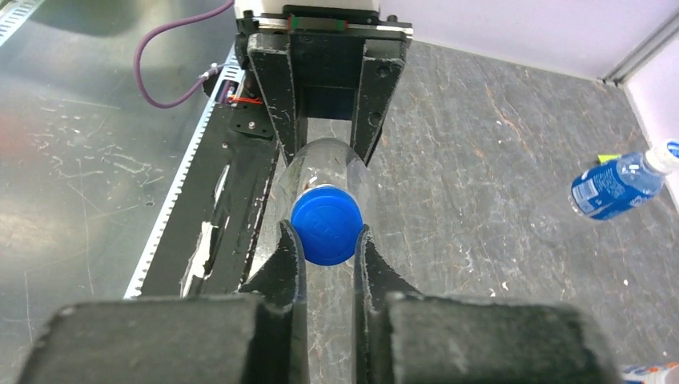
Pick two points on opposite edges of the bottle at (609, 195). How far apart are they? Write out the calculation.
True size ≈ 6.4 cm
Edge pixels: (596, 166), (618, 214)
Size in pixels = √((618 − 596)² + (214 − 166)²) = 53 px
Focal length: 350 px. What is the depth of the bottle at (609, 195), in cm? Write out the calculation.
Distance = focal length × true size ÷ size in pixels = 350 × 6.4 ÷ 53 = 42.3 cm
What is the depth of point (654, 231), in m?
0.57
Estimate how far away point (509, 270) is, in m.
0.50
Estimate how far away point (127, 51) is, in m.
0.58
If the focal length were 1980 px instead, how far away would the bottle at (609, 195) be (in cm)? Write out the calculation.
Distance = focal length × true size ÷ size in pixels = 1980 × 6.4 ÷ 53 = 239.1 cm
